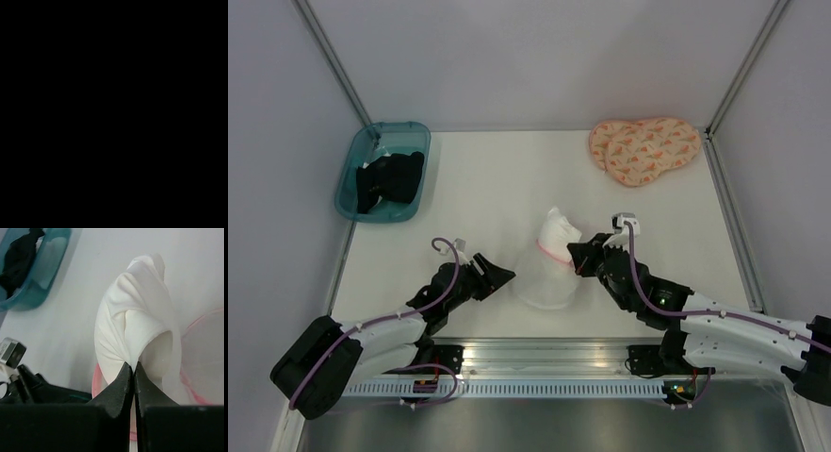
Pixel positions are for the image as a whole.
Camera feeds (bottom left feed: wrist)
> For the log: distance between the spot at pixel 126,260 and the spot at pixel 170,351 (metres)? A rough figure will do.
0.39
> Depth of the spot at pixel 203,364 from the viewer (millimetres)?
312
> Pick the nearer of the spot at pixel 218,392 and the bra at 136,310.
bra at 136,310
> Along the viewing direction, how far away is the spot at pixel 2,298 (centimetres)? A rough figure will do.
69
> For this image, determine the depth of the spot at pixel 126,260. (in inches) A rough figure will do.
19
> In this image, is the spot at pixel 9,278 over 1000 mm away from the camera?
Nope.
